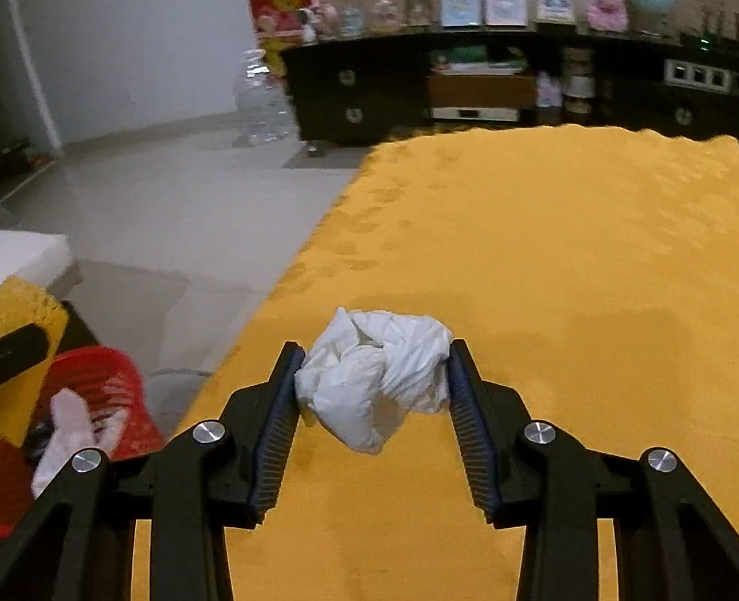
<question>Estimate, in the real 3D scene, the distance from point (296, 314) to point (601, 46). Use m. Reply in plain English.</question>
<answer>Measured point to point, point (296, 314) and point (601, 46) are 1.235 m apart.</answer>
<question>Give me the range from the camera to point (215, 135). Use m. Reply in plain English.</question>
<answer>From where the picture was taken, point (215, 135) is about 2.060 m away.</answer>
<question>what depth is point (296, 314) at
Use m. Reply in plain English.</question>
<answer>The camera is separated from point (296, 314) by 0.336 m.</answer>
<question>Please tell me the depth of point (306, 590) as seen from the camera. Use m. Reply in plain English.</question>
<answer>In camera coordinates, point (306, 590) has a depth of 0.180 m.</answer>
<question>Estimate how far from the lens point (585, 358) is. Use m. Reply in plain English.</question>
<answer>From where the picture was taken, point (585, 358) is about 0.257 m away.</answer>
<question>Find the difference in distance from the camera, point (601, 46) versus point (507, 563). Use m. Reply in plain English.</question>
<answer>Along the viewing axis, point (601, 46) lies beyond point (507, 563) by 0.777 m.</answer>
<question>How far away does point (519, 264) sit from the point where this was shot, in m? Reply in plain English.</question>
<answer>The distance between the lens and point (519, 264) is 0.338 m.</answer>
